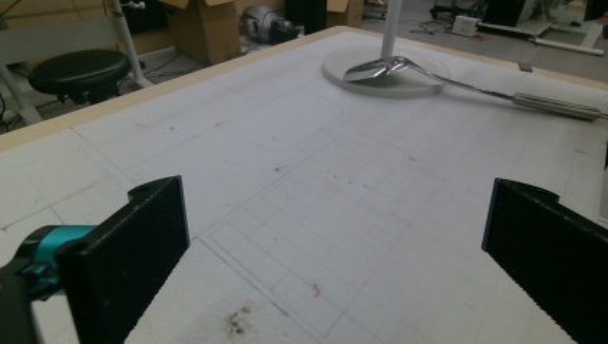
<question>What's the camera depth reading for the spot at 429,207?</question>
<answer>28.1 centimetres.</answer>
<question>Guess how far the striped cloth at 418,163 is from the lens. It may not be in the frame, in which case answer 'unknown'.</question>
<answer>unknown</answer>
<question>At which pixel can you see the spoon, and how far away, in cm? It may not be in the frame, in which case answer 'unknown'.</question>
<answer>380,68, 46.5 centimetres</answer>
